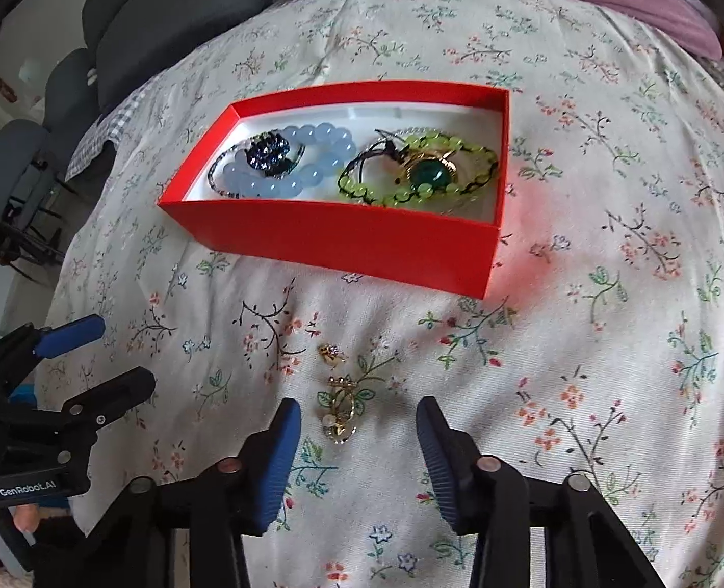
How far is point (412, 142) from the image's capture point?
11.7 cm

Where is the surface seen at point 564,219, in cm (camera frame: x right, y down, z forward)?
(10.7, -4.2, 14.0)

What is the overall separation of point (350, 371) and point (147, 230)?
0.23 m

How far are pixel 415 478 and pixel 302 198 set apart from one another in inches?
5.42

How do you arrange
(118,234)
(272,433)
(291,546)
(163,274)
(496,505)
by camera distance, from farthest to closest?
(118,234) → (163,274) → (291,546) → (272,433) → (496,505)

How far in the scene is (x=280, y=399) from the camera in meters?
0.14

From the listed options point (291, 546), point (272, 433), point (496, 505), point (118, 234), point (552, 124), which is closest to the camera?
point (496, 505)

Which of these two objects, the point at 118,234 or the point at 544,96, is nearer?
the point at 544,96

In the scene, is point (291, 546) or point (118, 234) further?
point (118, 234)

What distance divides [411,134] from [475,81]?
0.374ft

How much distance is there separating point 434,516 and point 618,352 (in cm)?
10.9

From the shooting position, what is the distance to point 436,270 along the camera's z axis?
0.424 ft

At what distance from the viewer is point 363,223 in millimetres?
114

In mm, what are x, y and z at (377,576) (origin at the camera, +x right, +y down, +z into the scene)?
(7, 125, 98)

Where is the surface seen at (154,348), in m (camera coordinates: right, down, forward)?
(-0.143, 0.034, 0.179)

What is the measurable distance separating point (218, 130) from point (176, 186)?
0.167 feet

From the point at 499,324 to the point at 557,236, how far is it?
0.201 feet

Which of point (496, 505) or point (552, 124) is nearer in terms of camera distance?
point (496, 505)

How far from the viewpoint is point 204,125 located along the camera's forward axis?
10.83 inches

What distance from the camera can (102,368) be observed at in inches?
7.59

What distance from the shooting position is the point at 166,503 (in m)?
0.06

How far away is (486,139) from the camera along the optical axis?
5.00 inches

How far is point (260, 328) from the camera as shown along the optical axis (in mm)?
164
